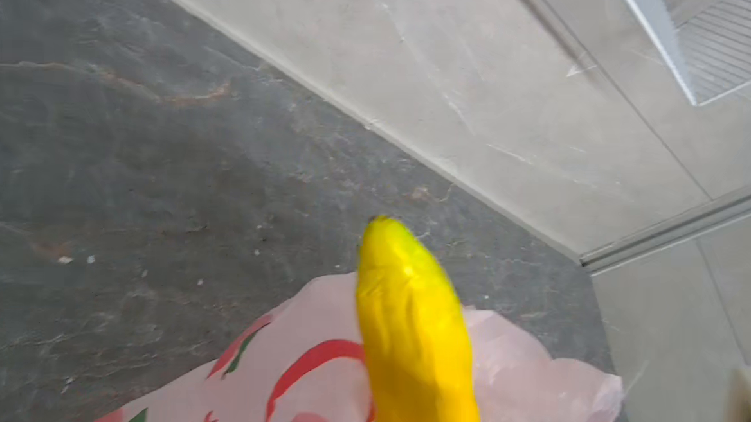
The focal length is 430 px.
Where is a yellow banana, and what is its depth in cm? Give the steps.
Position in the image: (418, 347)
Edge pixels: (372, 397), (472, 382)
Size in the image = sqrt((472 - 372)^2 + (397 - 382)^2) = 101 px
Physical size ≈ 2.8 cm
Distance from the camera = focal length * physical size / size in the image = 430 * 2.8 / 101 = 11.9 cm
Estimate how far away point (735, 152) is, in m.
0.660
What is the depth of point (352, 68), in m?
0.519
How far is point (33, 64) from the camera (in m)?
0.311
